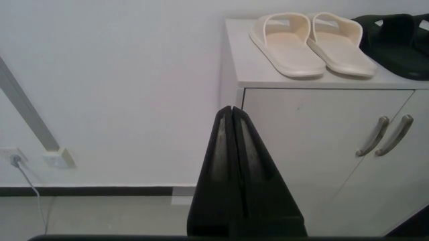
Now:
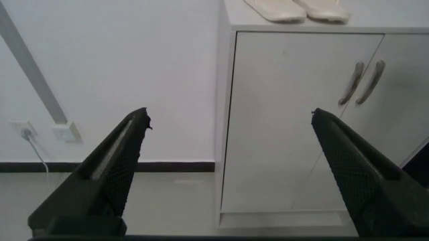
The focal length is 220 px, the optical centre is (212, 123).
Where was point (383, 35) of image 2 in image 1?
[413, 91]
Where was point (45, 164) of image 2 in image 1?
[35, 188]
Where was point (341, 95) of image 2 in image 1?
[359, 147]
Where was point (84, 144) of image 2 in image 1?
[78, 169]
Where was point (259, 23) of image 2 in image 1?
[271, 79]
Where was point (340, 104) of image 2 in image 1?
[358, 155]
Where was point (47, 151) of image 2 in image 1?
[39, 176]
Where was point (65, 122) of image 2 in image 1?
[57, 149]
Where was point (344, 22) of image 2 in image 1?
[369, 77]
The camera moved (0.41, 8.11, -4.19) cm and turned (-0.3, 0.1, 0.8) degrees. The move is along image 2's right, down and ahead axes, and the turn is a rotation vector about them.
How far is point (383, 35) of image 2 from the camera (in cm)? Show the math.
In image 1: (413, 91)
Lens distortion: small
With the camera's turn undone = (413, 91) rotated by (0.3, -0.1, -0.8) degrees = (412, 87)
Shift in y = 87 - 35 = 52 px
Pixels from centre = 87 - 123 = -36 px
Depth = (focal length * move down - pixels from centre * move ahead) / shift = (220 * 8.11 - (-36) * (-4.19)) / 52 = (1784.2 - 150.84) / 52 = 1633.36 / 52 = 31.4 cm
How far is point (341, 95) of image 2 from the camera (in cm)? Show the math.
In image 1: (359, 147)
Lens distortion: small
With the camera's turn undone = (359, 147) rotated by (0.3, -0.1, -0.8) degrees = (359, 144)
Shift in y = 144 - 95 = 49 px
Pixels from centre = 144 - 123 = 21 px
Depth = (focal length * move down - pixels from centre * move ahead) / shift = (220 * 8.11 - 21 * (-4.19)) / 49 = (1784.2 - (-87.99)) / 49 = 1872.19 / 49 = 38.2 cm
